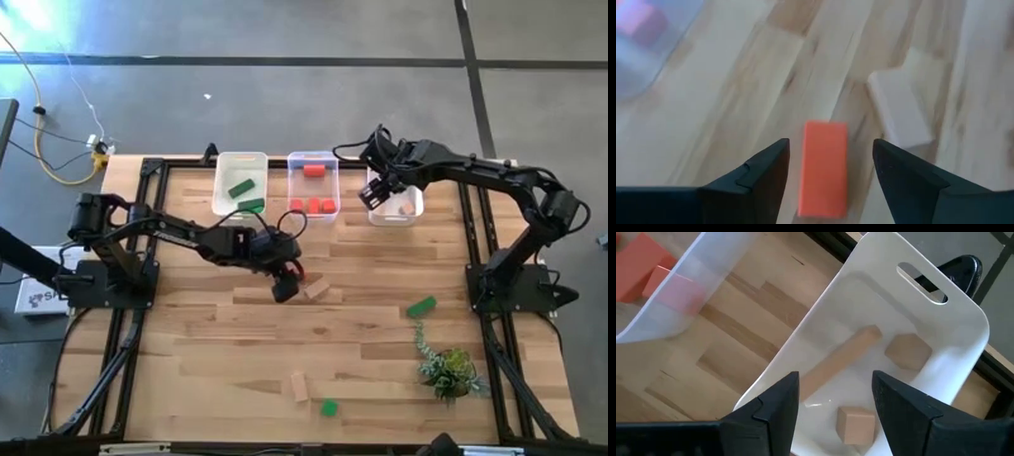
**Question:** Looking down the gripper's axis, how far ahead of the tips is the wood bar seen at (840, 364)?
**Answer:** Roughly 10.2 cm ahead of the tips.

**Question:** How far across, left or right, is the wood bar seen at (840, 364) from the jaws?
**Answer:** 1.2 cm to the right, roughly.

